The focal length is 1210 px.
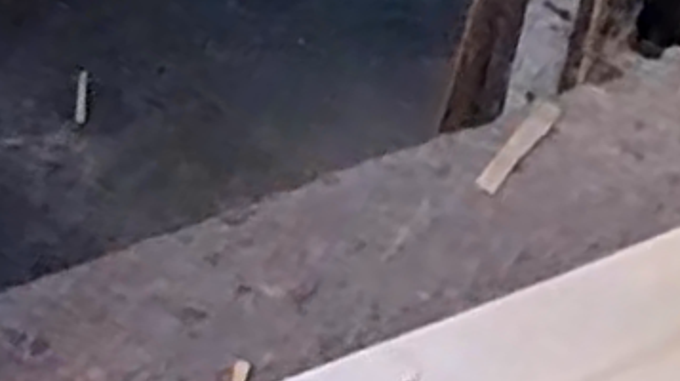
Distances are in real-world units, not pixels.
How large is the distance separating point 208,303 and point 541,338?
258mm

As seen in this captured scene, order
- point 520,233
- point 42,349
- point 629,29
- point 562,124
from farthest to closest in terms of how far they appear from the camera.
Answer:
point 629,29
point 562,124
point 520,233
point 42,349

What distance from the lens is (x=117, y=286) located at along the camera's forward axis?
92.1 cm

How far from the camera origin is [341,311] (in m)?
0.924

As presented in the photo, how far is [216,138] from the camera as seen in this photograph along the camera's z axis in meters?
2.416

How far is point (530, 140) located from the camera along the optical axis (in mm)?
1109

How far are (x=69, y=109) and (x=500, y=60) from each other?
115.6 cm

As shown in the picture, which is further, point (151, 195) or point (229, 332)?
point (151, 195)

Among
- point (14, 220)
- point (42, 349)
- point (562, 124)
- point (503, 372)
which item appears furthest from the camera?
point (14, 220)

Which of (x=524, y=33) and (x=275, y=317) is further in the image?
(x=524, y=33)

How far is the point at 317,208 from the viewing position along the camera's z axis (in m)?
1.013

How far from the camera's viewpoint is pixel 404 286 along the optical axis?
95.1 centimetres

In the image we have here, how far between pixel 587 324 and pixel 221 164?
5.229 ft

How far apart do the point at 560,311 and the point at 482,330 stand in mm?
61

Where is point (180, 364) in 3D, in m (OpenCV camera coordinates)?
(-0.116, 0.127, 0.868)

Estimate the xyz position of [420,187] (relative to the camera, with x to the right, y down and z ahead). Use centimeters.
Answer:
(6.9, -0.2, 105.1)

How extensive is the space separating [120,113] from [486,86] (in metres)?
1.120

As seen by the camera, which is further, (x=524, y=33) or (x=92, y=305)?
(x=524, y=33)

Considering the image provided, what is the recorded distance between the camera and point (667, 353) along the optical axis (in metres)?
0.809

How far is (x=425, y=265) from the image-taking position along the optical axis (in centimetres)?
97.3

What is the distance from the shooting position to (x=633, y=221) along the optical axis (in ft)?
3.405

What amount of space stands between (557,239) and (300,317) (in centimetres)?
24.0

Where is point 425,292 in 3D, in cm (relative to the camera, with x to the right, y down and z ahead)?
(6.7, 8.0, 94.9)
